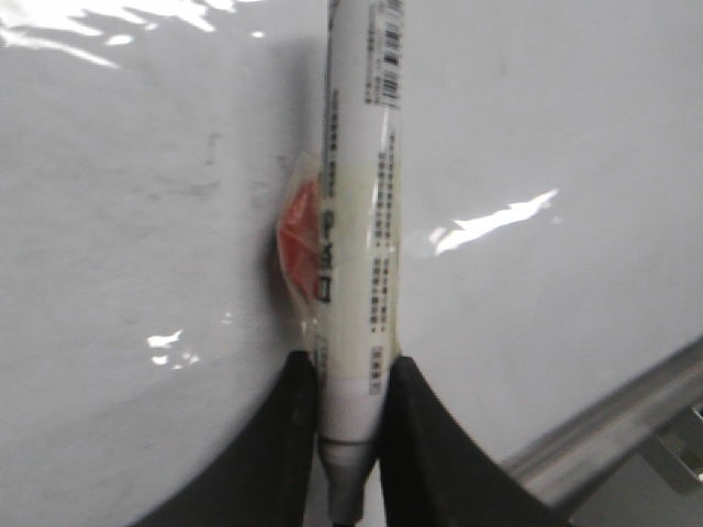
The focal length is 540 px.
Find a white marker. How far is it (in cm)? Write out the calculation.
Pixel: (357, 286)
Edges: (321, 261), (397, 262)
Apparent size = sqrt((397 - 321)**2 + (262 - 261)**2) = 76 px
Physical size ~ 1.5 cm
Distance = focal length * physical size / apparent size = 540 * 1.5 / 76 = 10.7 cm
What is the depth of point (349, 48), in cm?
9.9
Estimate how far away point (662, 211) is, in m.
0.196
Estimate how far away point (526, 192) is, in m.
0.167
